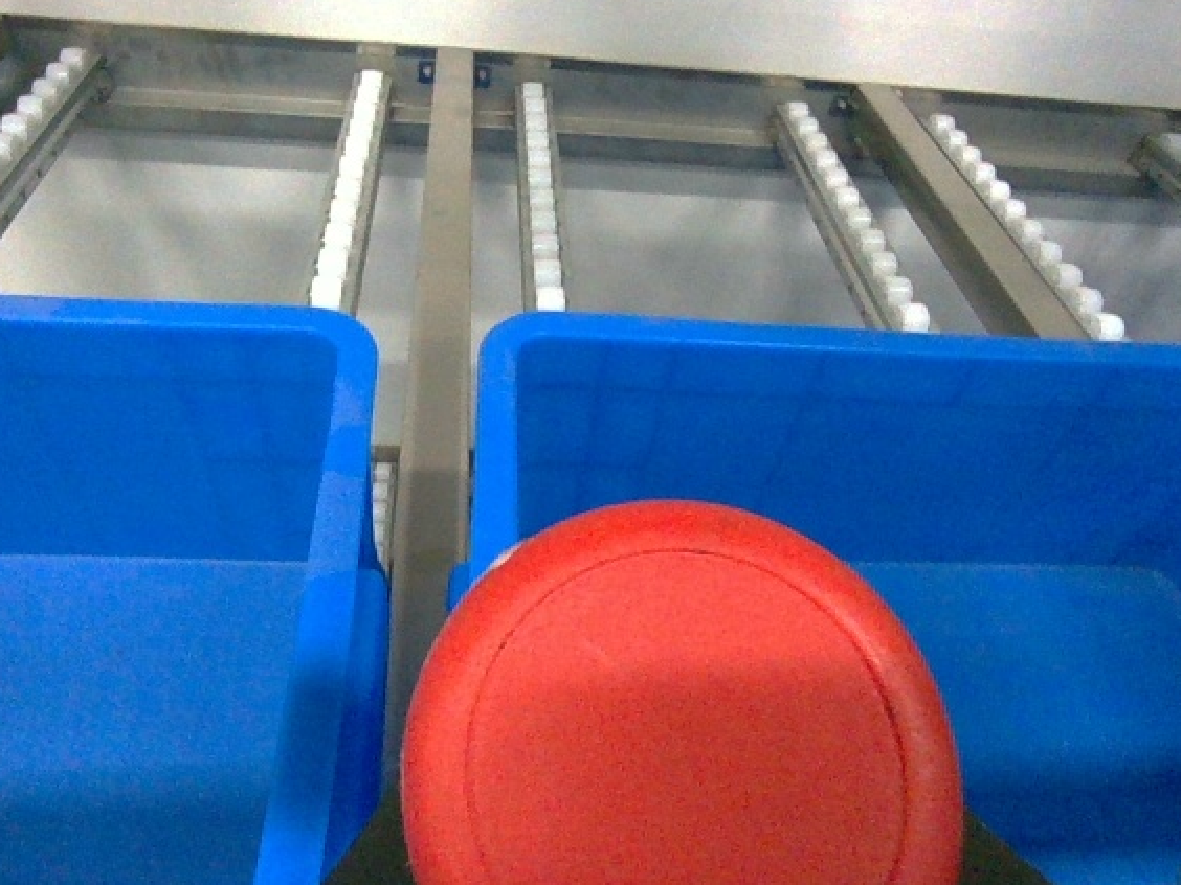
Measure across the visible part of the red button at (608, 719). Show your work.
Physical size ≈ 4.2 cm
Edge pixels: (409, 719), (947, 719)
Apparent size = 947 − 409 = 538 px
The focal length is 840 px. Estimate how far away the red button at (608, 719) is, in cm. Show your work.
Distance from the camera = focal length × physical size / apparent size = 840 × 4.2 / 538 = 6.6 cm
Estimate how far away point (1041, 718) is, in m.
0.428
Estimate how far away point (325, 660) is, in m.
0.234
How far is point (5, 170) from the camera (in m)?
0.709
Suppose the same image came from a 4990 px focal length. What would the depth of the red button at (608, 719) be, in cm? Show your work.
Distance from the camera = focal length × physical size / apparent size = 4990 × 4.2 / 538 = 39.0 cm
